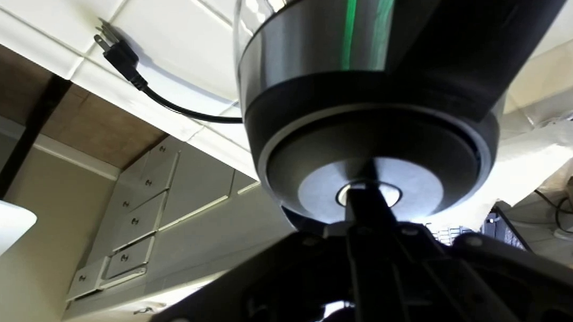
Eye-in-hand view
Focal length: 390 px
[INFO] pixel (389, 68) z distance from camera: 134 mm
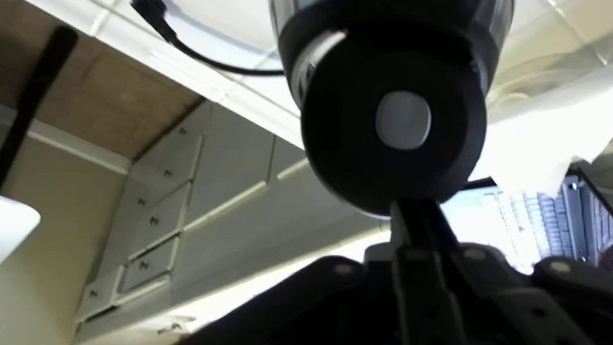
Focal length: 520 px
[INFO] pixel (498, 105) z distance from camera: 588 mm
